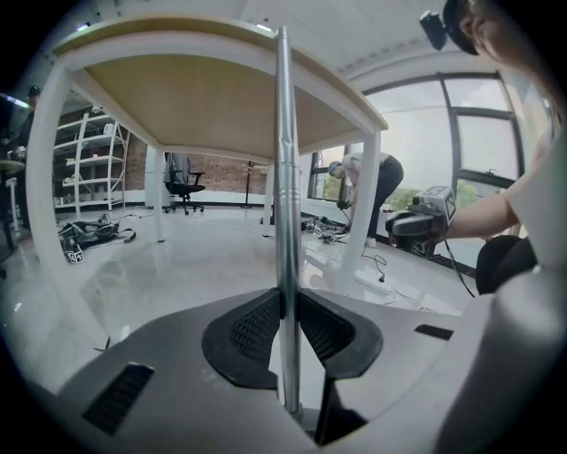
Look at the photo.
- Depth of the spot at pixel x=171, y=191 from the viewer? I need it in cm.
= 167.3
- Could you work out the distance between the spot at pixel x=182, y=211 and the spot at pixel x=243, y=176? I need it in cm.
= 177.3
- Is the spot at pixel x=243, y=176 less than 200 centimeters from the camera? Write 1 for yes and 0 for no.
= 0
